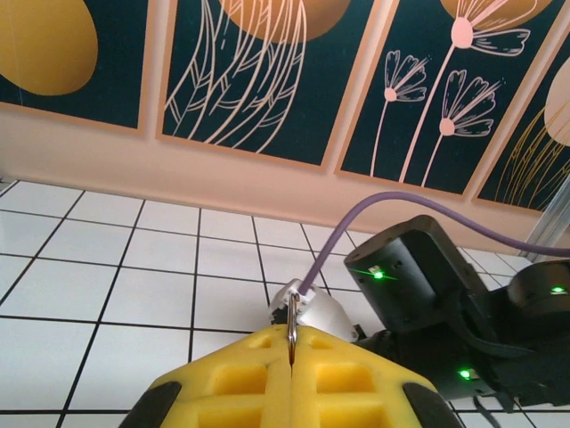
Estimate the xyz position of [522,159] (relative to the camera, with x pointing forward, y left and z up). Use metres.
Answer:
(0.784, -0.537, 0.128)

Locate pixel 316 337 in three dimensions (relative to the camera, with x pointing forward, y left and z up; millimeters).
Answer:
(83, -8, -29)

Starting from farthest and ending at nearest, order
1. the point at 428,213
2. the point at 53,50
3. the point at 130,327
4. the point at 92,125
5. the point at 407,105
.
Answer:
the point at 428,213 > the point at 407,105 > the point at 92,125 > the point at 53,50 > the point at 130,327

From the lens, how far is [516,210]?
85.2 centimetres

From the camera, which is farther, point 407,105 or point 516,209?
point 516,209

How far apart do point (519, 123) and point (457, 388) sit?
0.71 meters

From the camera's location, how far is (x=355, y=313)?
0.51 m

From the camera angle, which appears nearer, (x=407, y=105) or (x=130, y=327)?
(x=130, y=327)

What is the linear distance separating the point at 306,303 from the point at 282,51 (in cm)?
46.9

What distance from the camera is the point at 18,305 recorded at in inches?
14.62

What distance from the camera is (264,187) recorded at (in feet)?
2.34

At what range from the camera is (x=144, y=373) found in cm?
34.1

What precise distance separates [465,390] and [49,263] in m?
0.47

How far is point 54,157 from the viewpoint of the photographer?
2.033 feet

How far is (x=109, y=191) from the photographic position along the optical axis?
661 millimetres

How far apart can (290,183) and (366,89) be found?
0.748ft

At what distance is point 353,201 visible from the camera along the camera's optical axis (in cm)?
76.1

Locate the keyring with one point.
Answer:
[292,317]
